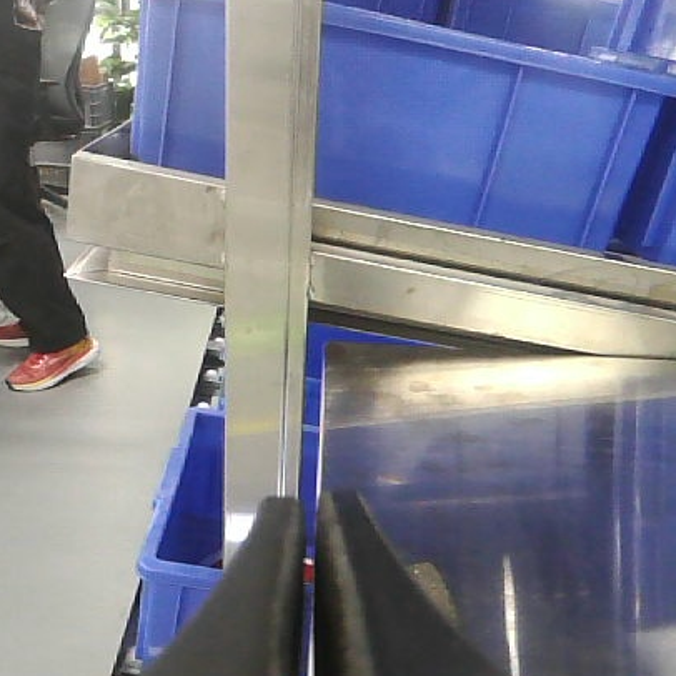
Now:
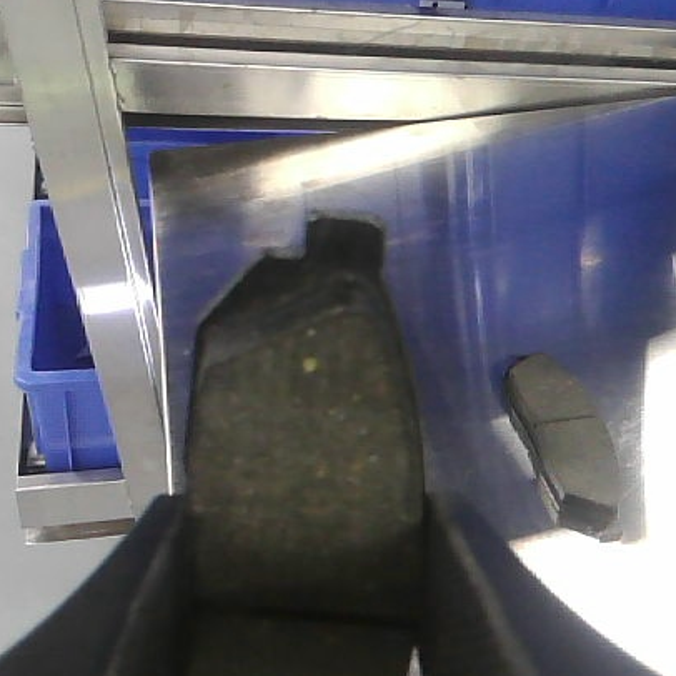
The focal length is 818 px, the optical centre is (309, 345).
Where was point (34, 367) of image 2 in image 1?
[159, 555]
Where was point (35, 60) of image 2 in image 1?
[246, 241]
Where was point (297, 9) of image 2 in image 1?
[487, 237]
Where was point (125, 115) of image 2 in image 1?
[312, 307]
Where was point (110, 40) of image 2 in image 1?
[313, 239]
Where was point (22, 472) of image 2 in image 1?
[115, 674]
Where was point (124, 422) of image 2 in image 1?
hidden
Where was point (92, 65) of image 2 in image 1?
[293, 254]
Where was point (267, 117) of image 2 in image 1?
[446, 328]
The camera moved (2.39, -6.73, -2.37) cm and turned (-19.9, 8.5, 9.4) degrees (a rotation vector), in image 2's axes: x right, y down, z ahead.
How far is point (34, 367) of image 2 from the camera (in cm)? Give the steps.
In image 1: (159, 555)
Lens distortion: small
Without the rotation = (159, 555) rotated by (19.9, -8.5, -9.4) degrees = (49, 301)
Parallax in y = 301 - 367 = -66 px
Pixels from centre = 301 - 345 = -44 px
Depth = (focal length * move down - pixels from centre * move ahead) / parallax = (818 * (-6.73) - (-44) * (-2.37)) / (-66) = (-5505.14 - 104.28) / (-66) = -5609.42 / (-66) = 85.0 cm
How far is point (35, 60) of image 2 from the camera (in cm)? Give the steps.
In image 1: (246, 241)
Lens distortion: small
Without the rotation = (246, 241) rotated by (19.9, -8.5, -9.4) degrees = (62, -56)
Parallax in y = -56 - 60 = -116 px
Pixels from centre = -56 - 345 = -401 px
Depth = (focal length * move down - pixels from centre * move ahead) / parallax = (818 * (-6.73) - (-401) * (-2.37)) / (-116) = (-5505.14 - 950.37) / (-116) = -6455.51 / (-116) = 55.7 cm
